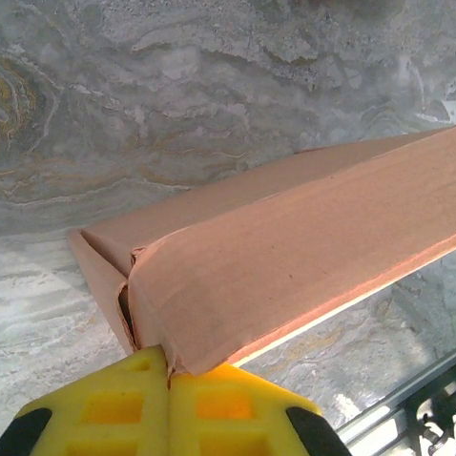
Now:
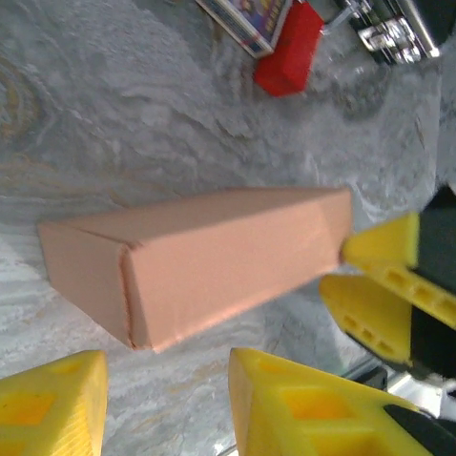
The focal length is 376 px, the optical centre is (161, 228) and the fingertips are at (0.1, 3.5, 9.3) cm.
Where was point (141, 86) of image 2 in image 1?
[154, 31]
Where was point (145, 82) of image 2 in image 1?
[158, 25]
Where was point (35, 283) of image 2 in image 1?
[80, 289]
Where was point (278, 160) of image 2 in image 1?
[358, 77]
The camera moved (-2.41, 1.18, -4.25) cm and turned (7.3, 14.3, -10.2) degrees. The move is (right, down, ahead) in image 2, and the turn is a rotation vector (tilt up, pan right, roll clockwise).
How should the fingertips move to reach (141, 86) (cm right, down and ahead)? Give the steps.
Same point in image 1: (154, 31)
Lens distortion: small
With the camera's turn undone = (154, 31) rotated by (-7.3, -14.3, 10.2) degrees = (92, 78)
Disparity in x = 92 − 141 = -49 px
Pixels from centre = 92 − 161 = -69 px
Depth = (focal length × move right − pixels from centre × move ahead) / disparity = (376 × (-2.41) − (-69) × (-4.25)) / (-49) = (-906.16 − 293.25) / (-49) = -1199.41 / (-49) = 24.5 cm
Right of the camera = (x − centre x) × depth / focal length = (141 − 161) × 24.5 / 376 = -1.3 cm
Down from the camera = (y − centre y) × depth / focal length = (86 − 228) × 24.5 / 376 = -9.3 cm
From the fingertips = (right, down, depth) − fingertips = (-1.3, -9.3, 24.5) − (0.1, 3.5, 9.3) = (-1.4, -12.8, 15.2) cm
If I closed now, would that point be between the fingertips? no
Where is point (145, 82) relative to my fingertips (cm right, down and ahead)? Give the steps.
Same point in image 1: (158, 25)
Lens distortion: small
With the camera's turn undone = (158, 25) rotated by (-7.3, -14.3, 10.2) degrees = (97, 74)
Disparity in x = 97 − 145 = -48 px
Pixels from centre = 97 − 161 = -64 px
Depth = (focal length × move right − pixels from centre × move ahead) / disparity = (376 × (-2.41) − (-64) × (-4.25)) / (-48) = (-906.16 − 272) / (-48) = -1178.16 / (-48) = 24.5 cm
Right of the camera = (x − centre x) × depth / focal length = (145 − 161) × 24.5 / 376 = -1.0 cm
Down from the camera = (y − centre y) × depth / focal length = (82 − 228) × 24.5 / 376 = -9.5 cm
From the fingertips = (right, down, depth) − fingertips = (-1.0, -9.5, 24.5) − (0.1, 3.5, 9.3) = (-1.1, -13.0, 15.2) cm
If I closed now, would that point be between the fingertips? no
